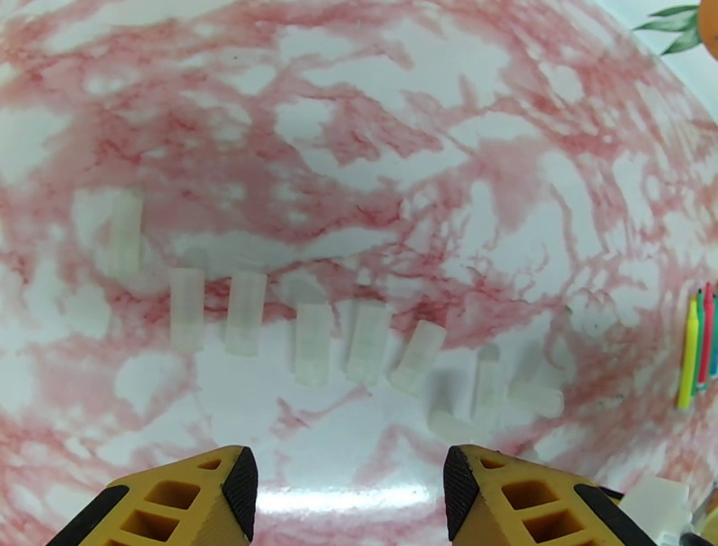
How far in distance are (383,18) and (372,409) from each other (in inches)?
8.80

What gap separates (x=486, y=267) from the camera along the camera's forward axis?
0.198 meters

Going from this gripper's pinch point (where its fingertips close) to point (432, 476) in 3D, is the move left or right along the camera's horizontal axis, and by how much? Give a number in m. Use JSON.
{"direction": "right", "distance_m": 0.043}

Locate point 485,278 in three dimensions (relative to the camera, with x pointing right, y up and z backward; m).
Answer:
(0.073, 0.000, -0.197)

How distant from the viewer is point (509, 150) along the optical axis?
20.7 cm

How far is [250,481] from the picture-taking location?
0.088 meters

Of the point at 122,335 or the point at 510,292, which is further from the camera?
the point at 510,292

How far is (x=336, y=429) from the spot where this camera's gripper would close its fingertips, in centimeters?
8.7

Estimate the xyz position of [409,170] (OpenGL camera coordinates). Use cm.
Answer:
(3.0, 5.5, -18.9)

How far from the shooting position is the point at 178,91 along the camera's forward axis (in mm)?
161

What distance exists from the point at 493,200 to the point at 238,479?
0.614ft

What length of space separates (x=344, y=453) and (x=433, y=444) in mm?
49

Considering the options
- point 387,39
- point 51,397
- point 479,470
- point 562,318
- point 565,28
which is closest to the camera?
point 479,470

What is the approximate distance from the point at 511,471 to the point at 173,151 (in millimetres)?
182

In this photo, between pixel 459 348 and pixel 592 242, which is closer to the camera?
pixel 459 348

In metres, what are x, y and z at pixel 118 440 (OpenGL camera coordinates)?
(-0.113, -0.079, -0.145)

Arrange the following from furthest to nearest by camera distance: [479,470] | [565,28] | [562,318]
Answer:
[565,28] > [562,318] > [479,470]

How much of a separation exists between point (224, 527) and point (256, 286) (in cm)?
11.5

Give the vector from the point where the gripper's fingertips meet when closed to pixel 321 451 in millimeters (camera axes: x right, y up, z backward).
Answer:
(-16, -35, -80)

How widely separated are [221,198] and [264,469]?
0.129 metres

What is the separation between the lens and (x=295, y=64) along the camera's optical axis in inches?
6.95

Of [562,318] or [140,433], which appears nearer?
[140,433]

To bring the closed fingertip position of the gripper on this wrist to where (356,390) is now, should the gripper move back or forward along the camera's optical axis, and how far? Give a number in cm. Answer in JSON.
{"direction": "forward", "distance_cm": 8.6}

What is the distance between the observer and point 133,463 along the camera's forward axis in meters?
0.146

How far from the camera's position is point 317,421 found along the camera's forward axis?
0.560 feet

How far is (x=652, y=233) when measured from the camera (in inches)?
9.82

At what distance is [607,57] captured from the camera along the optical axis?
25.3cm
